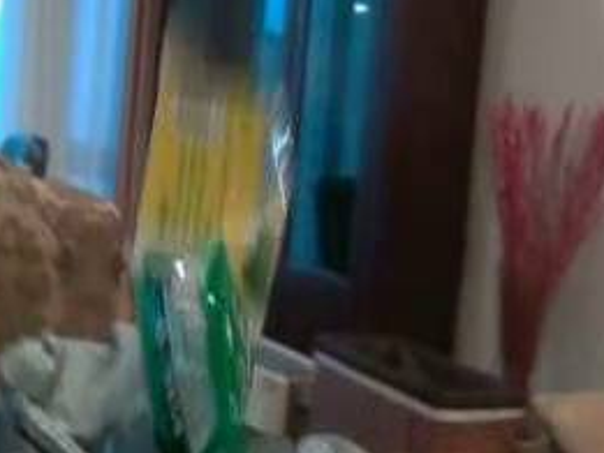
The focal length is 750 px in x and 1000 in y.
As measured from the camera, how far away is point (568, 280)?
2.300 meters

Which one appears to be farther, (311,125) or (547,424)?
(311,125)

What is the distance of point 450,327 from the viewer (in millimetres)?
2591

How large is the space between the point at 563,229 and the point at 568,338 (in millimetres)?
257

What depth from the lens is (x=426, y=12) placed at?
238.8cm

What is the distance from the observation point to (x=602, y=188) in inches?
85.91

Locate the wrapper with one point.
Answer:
(209, 276)

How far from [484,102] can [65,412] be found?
1771 millimetres

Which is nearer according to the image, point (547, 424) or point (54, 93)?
point (547, 424)

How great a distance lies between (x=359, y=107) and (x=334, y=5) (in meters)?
0.304

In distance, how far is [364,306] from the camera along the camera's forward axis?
2.396 meters

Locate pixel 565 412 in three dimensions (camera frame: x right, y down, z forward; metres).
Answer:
(0.558, 0.304, 1.774)

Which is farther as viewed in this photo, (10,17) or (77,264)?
(10,17)

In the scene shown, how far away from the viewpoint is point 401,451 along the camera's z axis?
1.692m

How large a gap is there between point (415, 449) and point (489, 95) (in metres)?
1.134

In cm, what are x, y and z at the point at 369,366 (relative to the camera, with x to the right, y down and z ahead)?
(14.5, 24.4, 181.5)

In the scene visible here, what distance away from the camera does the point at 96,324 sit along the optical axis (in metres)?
1.457

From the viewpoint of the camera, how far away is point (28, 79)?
3.339 m
